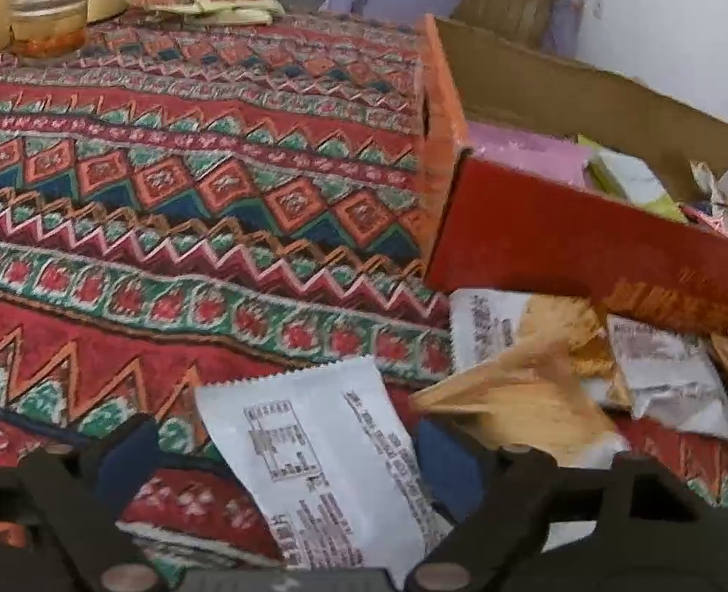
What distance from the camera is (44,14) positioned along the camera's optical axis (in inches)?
12.97

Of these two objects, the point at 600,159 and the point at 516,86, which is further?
the point at 516,86

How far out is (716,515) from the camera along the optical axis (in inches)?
2.78

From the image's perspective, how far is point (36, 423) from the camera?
0.152m

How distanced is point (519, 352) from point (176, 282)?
137 millimetres

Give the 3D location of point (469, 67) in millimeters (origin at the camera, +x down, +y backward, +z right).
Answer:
(-174, -382, 85)

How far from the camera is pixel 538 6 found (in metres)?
1.033

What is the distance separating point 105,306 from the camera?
0.639 feet

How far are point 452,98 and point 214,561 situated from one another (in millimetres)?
208

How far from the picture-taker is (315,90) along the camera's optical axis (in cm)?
37.9

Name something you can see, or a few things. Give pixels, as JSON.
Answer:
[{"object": "white snack packet", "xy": [329, 459]}]

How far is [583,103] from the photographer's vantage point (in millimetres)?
393

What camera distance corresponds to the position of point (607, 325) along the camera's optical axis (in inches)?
9.09

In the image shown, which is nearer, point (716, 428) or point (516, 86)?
point (716, 428)

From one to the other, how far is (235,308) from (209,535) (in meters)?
0.093

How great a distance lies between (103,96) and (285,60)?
0.161 m

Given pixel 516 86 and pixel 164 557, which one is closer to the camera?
pixel 164 557

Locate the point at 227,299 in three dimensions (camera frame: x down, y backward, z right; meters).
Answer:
(0.002, -0.210, -0.054)
